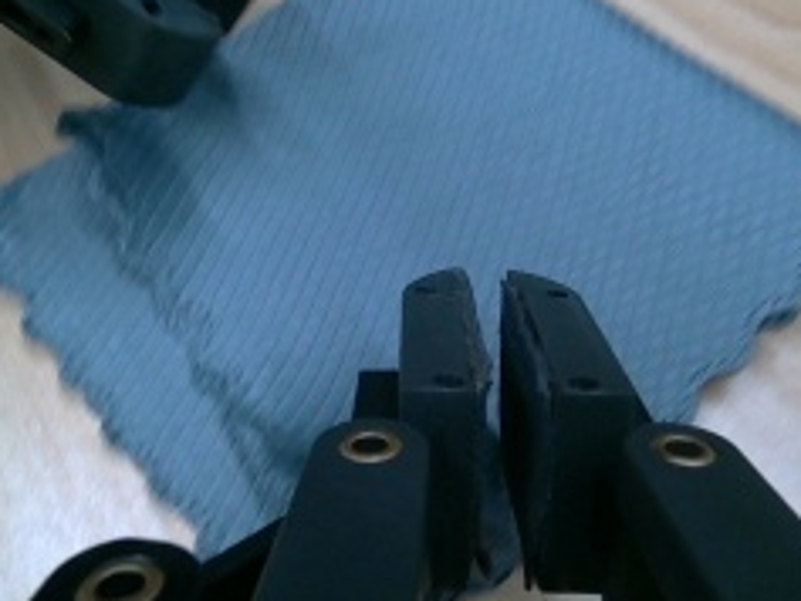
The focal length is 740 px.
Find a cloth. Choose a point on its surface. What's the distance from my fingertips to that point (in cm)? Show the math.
Where the fingertips would meet: pixel (482, 353), depth: about 11.2 cm
Cloth: pixel (444, 119), depth: about 15.4 cm
Ahead = object depth - fingertip depth = 15.4 - 11.2 = 4.2 cm
Right of the fingertips: about -0.5 cm
Down from the fingertips: about -4.7 cm
Straight-line distance = sqrt(ahead^2 + right^2 + down^2) = sqrt(4.2^2 + (-0.5)^2 + (-4.7)^2) = 6.3 cm
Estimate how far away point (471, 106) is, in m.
0.156
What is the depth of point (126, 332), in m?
0.134
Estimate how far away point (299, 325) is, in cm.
12.2
